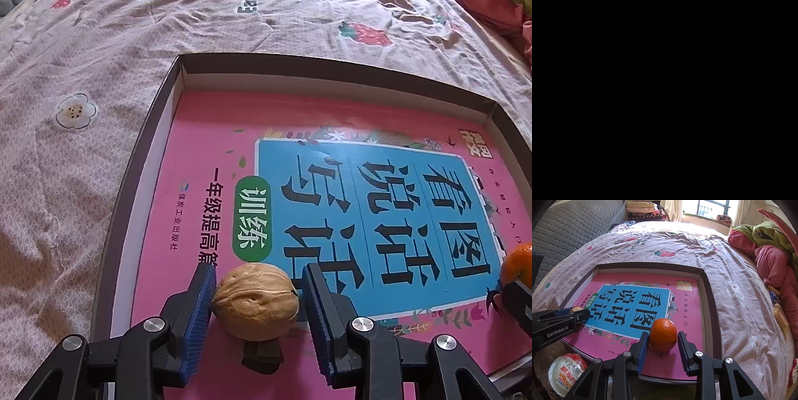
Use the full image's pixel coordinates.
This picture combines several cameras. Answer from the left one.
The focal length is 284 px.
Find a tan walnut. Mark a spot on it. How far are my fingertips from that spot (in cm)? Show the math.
Where the fingertips would meet: at (261, 271), depth ≈ 13.1 cm
Tan walnut: at (255, 301), depth ≈ 9.4 cm
Forward = object depth − fingertip depth = 9.4 − 13.1 = -3.7 cm
Right of the fingertips ≈ -0.2 cm
Down from the fingertips ≈ 0.1 cm
Distance = √(forward² + right² + down²) = √((-3.7)² + (-0.2)² + 0.1²) = 3.7 cm
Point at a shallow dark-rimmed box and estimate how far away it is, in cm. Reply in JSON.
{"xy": [137, 167], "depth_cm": 13.5}
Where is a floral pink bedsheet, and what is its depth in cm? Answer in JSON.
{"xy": [36, 140], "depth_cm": 15.1}
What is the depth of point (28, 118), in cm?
16.2
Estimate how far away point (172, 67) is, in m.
0.173
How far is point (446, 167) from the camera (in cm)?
18.0
